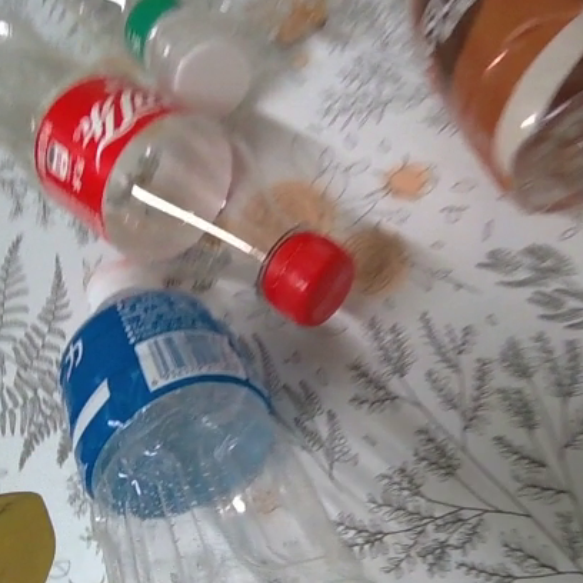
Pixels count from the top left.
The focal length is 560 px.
Working up from the photo's lower edge, would the blue-labelled bottle at (223, 549) be met sooner than the red cap at (309, 273)?
1. yes 2. no
1.
In a top-to-bottom list of what's in the photo, would the blue-labelled bottle at (223, 549) be placed ahead of the red cap at (309, 273)?
1. yes 2. no
2.
